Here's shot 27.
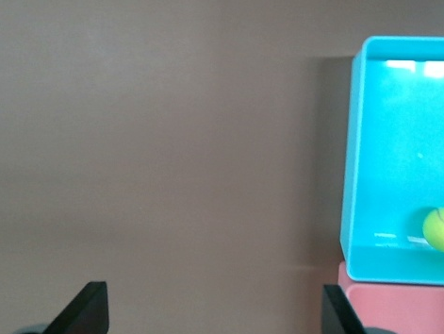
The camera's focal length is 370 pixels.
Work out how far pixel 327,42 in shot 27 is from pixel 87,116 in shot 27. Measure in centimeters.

39.2

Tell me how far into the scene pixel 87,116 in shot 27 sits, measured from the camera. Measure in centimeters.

59.7

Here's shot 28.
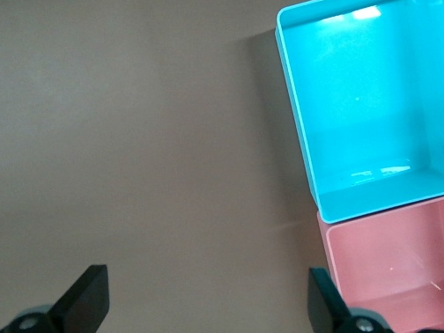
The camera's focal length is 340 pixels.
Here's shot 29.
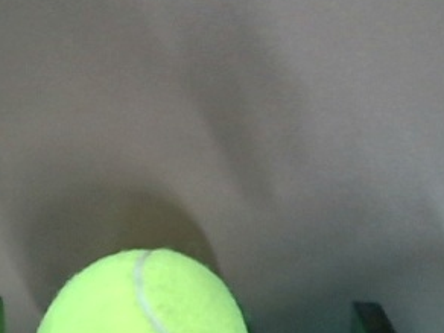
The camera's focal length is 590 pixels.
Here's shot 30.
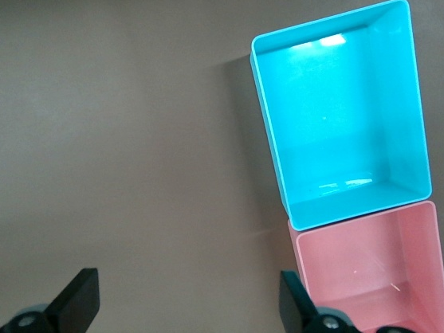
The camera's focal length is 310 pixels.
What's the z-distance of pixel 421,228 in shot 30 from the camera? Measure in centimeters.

57.9

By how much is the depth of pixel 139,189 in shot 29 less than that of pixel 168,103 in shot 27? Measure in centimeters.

37.0

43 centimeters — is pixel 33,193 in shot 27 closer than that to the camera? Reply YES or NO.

NO

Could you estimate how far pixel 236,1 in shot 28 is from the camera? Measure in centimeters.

53.8

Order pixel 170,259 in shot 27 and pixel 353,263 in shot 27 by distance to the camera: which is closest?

pixel 353,263 in shot 27

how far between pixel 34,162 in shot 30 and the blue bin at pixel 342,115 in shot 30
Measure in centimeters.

59.4

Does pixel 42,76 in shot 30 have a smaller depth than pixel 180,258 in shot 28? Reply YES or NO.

YES

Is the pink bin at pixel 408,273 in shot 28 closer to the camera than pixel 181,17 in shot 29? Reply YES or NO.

NO

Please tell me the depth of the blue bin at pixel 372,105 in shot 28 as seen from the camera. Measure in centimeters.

57.0

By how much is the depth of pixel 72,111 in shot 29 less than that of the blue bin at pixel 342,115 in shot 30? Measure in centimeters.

38.7

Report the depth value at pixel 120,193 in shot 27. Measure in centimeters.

61.2

